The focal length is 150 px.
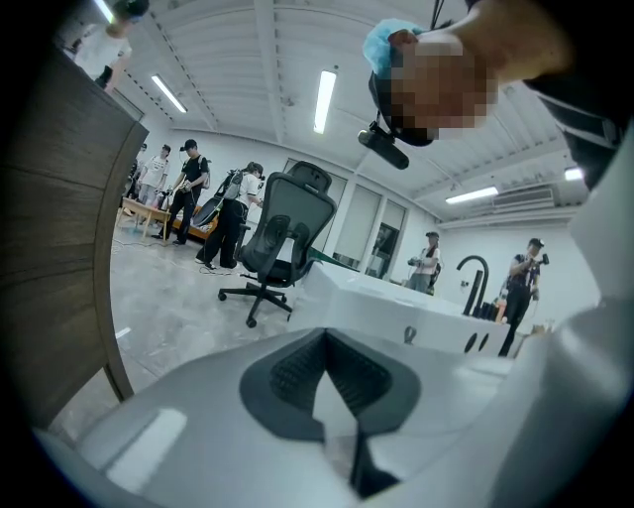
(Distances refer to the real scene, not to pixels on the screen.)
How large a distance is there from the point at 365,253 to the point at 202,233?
11.331ft

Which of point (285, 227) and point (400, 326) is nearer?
point (400, 326)

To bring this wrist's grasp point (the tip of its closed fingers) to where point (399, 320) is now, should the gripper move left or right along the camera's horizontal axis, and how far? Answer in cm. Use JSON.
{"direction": "right", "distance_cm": 18.4}

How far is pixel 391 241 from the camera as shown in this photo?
3715mm

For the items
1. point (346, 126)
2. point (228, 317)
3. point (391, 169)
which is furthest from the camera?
point (391, 169)

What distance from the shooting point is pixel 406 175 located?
2788 millimetres

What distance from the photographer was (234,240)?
1.738m

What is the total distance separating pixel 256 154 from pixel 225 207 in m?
2.194

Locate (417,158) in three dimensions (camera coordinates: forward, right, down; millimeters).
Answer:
(2194, 1793, -1763)

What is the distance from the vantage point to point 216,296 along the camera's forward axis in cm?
102.2

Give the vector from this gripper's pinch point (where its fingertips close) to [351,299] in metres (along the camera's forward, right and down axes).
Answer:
(0.186, 0.055, 0.040)

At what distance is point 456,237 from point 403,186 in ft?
6.763

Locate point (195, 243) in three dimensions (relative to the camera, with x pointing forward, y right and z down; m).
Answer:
(2.286, -2.301, -0.186)

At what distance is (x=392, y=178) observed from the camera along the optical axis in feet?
10.202

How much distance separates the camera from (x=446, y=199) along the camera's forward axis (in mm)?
2511

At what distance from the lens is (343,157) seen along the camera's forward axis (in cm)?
302.4

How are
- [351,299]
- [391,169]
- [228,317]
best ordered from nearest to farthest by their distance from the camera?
1. [351,299]
2. [228,317]
3. [391,169]

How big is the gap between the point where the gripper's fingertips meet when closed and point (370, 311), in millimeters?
231

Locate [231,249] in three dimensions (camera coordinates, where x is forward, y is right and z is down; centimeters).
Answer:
(175.2, -114.3, -5.3)

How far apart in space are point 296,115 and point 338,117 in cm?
77.4

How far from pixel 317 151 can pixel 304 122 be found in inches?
29.65

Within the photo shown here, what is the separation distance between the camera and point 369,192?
348.7 centimetres

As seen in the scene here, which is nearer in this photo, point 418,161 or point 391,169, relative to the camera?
point 418,161

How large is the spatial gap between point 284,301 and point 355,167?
318.2 centimetres

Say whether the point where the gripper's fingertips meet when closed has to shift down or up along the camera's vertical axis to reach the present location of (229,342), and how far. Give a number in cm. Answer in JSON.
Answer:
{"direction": "down", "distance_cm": 41.0}

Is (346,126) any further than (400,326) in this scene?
Yes

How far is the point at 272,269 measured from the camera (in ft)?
2.960
